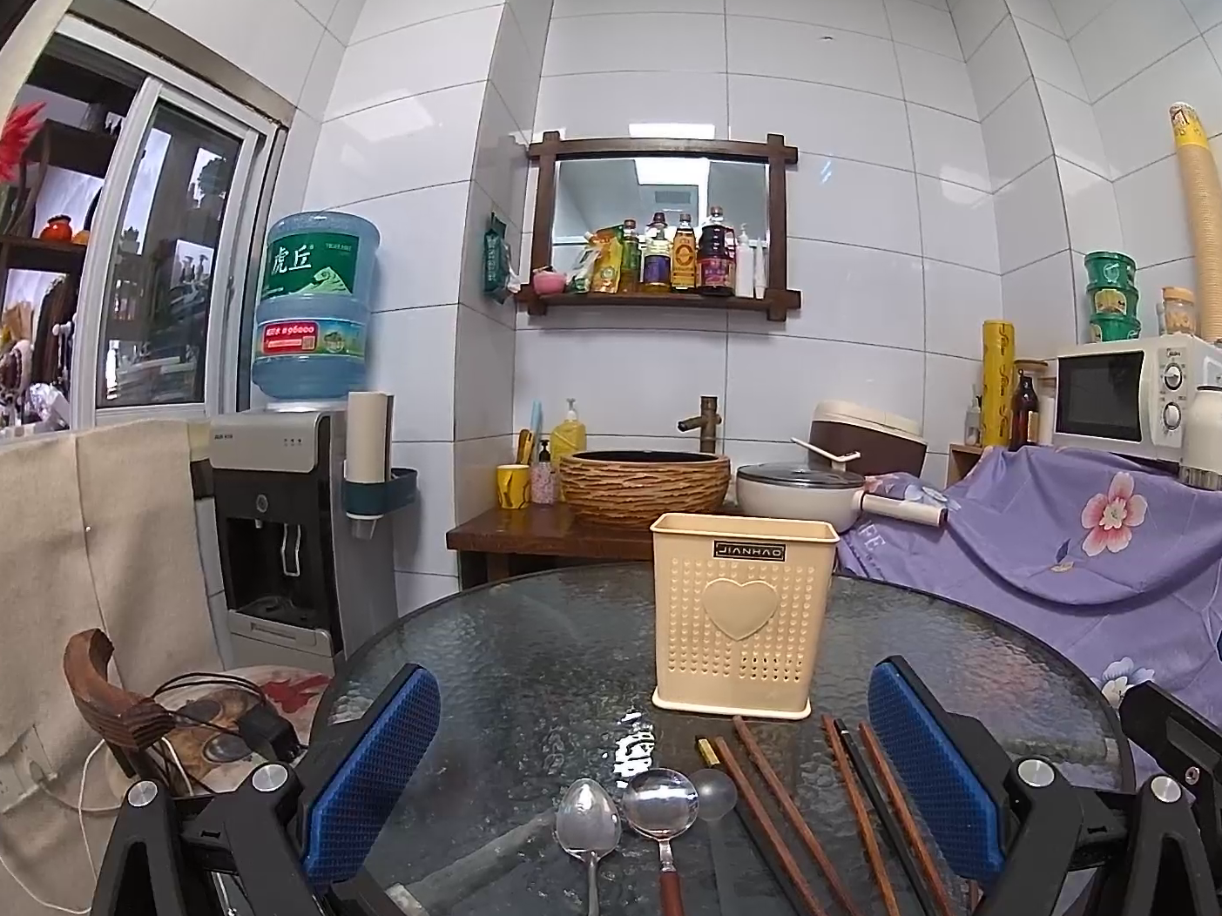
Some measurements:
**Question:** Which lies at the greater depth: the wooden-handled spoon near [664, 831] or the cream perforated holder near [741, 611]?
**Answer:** cream perforated holder

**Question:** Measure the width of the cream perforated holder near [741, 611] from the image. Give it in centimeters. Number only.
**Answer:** 12.9

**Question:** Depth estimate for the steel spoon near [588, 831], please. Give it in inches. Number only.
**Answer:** 10.3

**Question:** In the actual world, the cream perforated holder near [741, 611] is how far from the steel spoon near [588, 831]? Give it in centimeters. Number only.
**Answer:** 20.1

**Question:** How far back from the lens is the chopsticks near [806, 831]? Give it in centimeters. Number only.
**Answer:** 26.9

